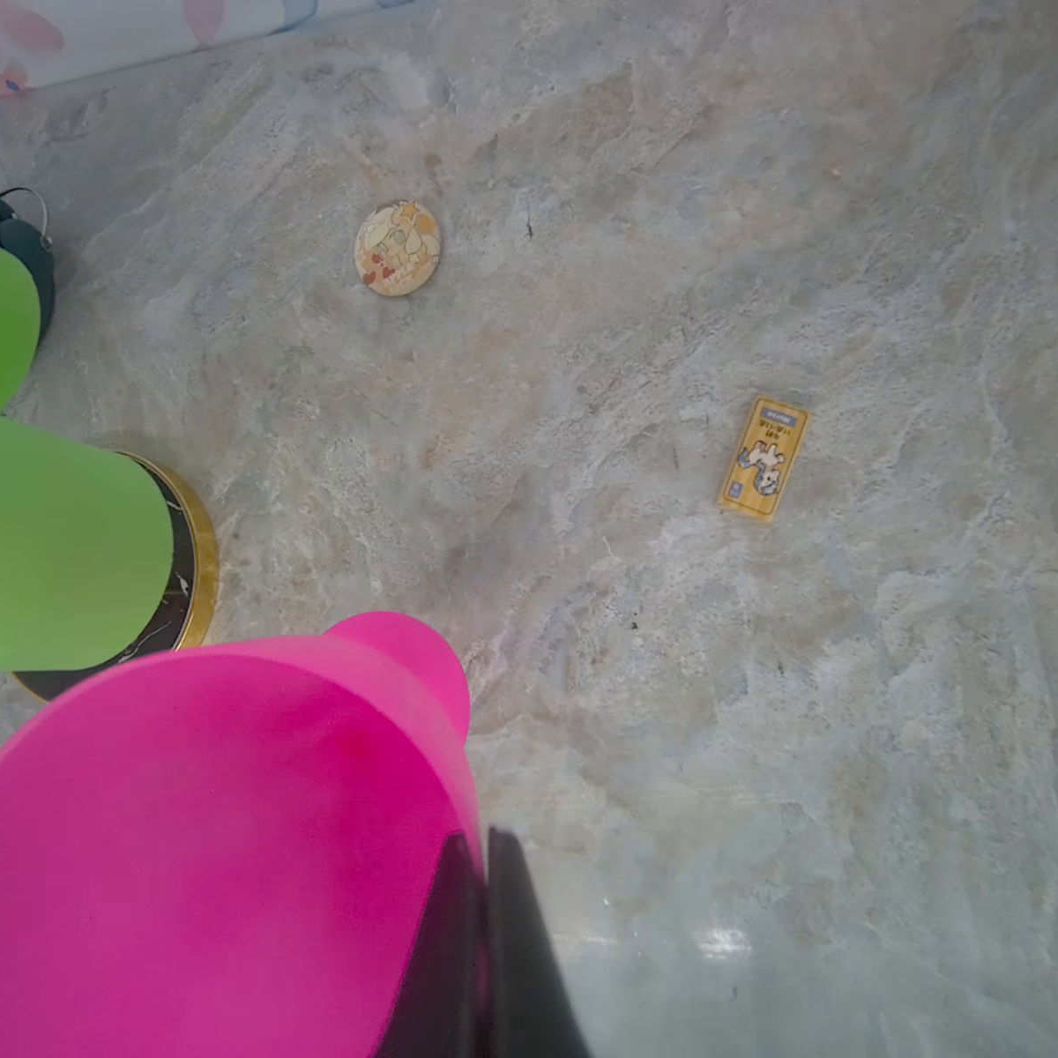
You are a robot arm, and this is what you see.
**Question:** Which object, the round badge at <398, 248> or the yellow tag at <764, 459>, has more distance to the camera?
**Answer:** the round badge

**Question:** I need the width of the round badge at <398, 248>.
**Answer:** about 5.8 centimetres

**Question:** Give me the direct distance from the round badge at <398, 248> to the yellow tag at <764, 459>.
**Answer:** about 25.0 centimetres

